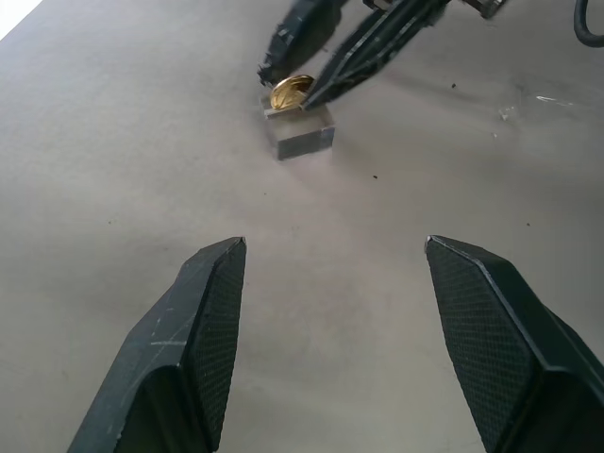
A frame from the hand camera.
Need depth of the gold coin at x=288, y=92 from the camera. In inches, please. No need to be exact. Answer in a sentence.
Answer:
The camera sees the gold coin at x=288, y=92 at a depth of 7 in.
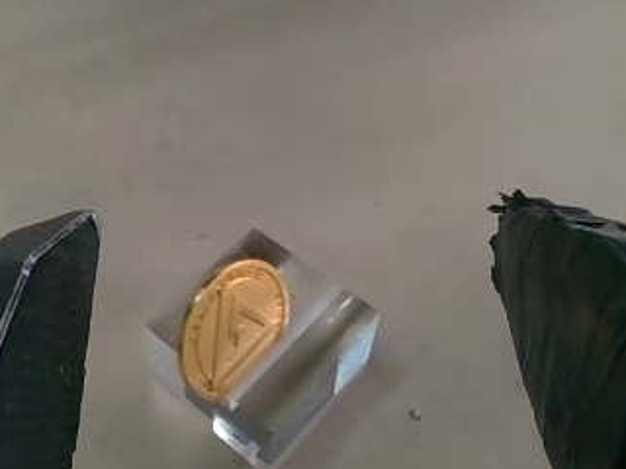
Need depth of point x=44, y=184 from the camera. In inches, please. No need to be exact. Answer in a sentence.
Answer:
The camera sees point x=44, y=184 at a depth of 6 in.
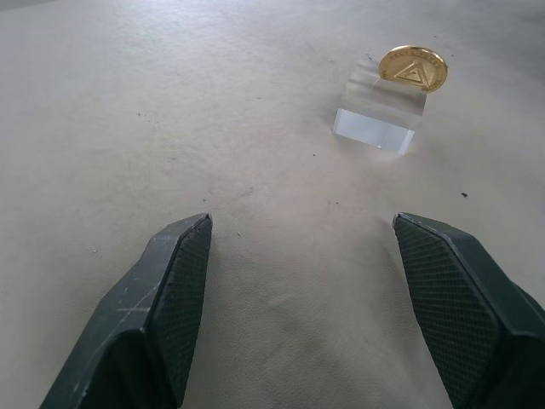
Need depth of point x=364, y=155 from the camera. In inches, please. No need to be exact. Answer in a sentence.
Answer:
The camera sees point x=364, y=155 at a depth of 5 in.
